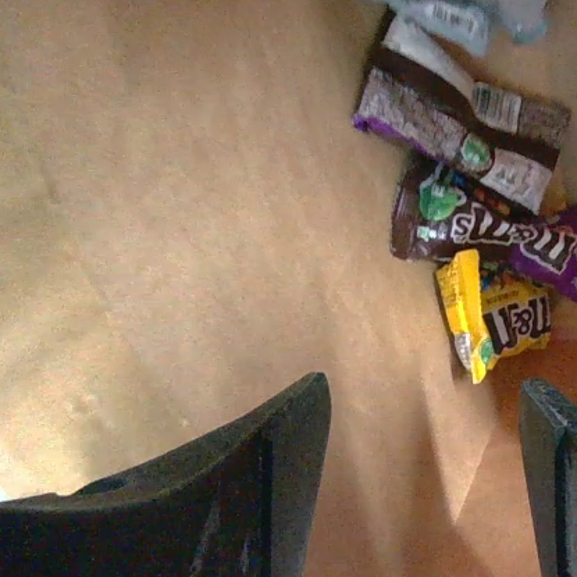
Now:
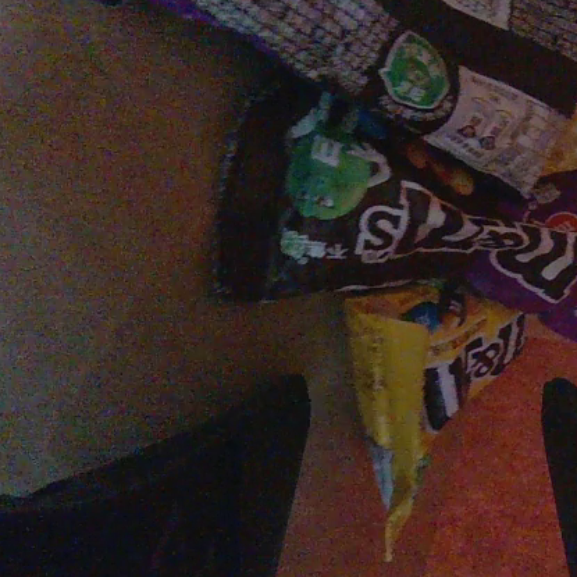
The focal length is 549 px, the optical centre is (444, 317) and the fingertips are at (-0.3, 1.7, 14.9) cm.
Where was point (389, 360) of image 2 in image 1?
[462, 279]
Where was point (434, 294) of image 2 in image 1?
[488, 273]
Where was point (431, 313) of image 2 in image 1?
[484, 280]
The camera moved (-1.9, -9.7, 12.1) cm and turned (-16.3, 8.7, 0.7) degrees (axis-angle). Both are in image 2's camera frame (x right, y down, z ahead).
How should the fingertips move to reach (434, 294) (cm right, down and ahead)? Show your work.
Same point in image 1: (488, 273)
Lens distortion: small
Corrected for the turn = (488, 273) rotated by (16.3, -8.7, -0.7) degrees = (402, 107)
Shift in y = 107 - 294 = -187 px
Pixels from centre = 107 - 317 = -210 px
Depth = (focal length × move down - pixels from centre × move ahead) / shift = (549 × (-9.7) - (-210) × 12.1) / (-187) = (-5325.3 - (-2541)) / (-187) = -2784.3 / (-187) = 14.9 cm
Right of the camera = (x - centre x) × depth / focal length = (434 - 444) × 14.9 / 549 = -0.3 cm
Down from the camera = (y - centre y) × depth / focal length = (294 - 317) × 14.9 / 549 = -0.6 cm
Offset = (right, down, depth) - fingertips = (-0.3, -0.6, 14.9) - (-0.3, 1.7, 14.9) = (0.0, -2.3, 0.0) cm
Would the fingertips close on that exact spot? no
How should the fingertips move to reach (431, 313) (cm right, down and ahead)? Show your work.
Same point in image 1: (484, 280)
Lens distortion: small
Corrected for the turn = (484, 280) rotated by (16.3, -8.7, -0.7) degrees = (398, 115)
Shift in y = 115 - 313 = -198 px
Pixels from centre = 115 - 317 = -202 px
Depth = (focal length × move down - pixels from centre × move ahead) / shift = (549 × (-9.7) - (-202) × 12.1) / (-198) = (-5325.3 - (-2444.2)) / (-198) = -2881.1 / (-198) = 14.6 cm
Right of the camera = (x - centre x) × depth / focal length = (431 - 444) × 14.6 / 549 = -0.3 cm
Down from the camera = (y - centre y) × depth / focal length = (313 - 317) × 14.6 / 549 = -0.1 cm
Offset = (right, down, depth) - fingertips = (-0.3, -0.1, 14.6) - (-0.3, 1.7, 14.9) = (0.0, -1.8, -0.3) cm
Would the fingertips close on that exact spot? maybe
